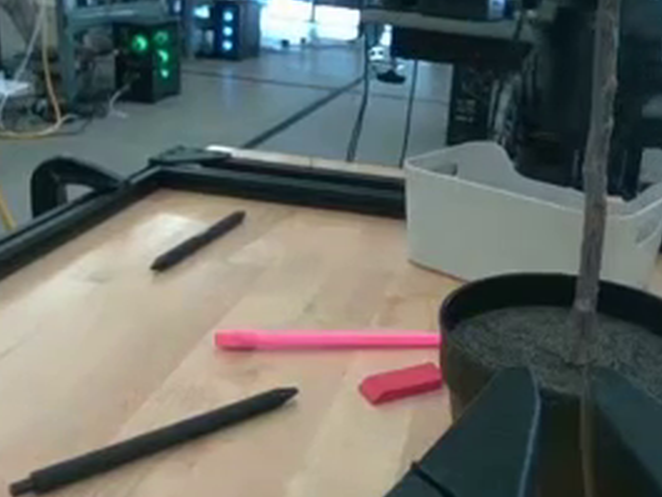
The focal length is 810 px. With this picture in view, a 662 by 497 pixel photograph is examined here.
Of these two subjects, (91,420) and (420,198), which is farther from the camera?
(420,198)

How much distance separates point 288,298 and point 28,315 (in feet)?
0.543

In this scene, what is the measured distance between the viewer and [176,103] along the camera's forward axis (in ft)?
16.558

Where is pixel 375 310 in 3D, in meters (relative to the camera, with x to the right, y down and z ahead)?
(0.034, 0.045, 0.584)

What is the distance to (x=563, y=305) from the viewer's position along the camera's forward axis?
0.384 meters

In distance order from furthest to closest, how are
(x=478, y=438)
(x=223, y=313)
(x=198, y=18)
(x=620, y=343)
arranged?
1. (x=198, y=18)
2. (x=223, y=313)
3. (x=620, y=343)
4. (x=478, y=438)

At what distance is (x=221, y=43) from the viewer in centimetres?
553.2

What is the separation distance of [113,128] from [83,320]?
4.066 meters

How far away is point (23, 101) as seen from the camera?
4833mm

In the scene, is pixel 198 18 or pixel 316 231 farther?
pixel 198 18

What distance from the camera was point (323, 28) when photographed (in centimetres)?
537.6

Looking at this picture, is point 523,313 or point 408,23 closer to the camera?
point 523,313

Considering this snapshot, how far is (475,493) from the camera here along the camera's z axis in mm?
69

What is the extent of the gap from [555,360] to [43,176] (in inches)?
21.88

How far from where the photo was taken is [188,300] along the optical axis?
59.0cm

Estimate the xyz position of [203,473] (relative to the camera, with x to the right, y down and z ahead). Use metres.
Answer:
(-0.059, 0.108, 0.403)

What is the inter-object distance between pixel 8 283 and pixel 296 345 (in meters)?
0.217

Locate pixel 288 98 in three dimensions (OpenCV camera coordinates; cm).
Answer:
(-23.5, -91.6, 512.1)

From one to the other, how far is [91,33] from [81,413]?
4932 millimetres

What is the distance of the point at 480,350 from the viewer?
1.108 ft

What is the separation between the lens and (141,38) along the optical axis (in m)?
5.062

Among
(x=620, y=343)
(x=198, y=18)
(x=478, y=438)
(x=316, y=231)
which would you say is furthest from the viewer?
(x=198, y=18)

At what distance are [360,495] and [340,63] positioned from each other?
5.342 metres
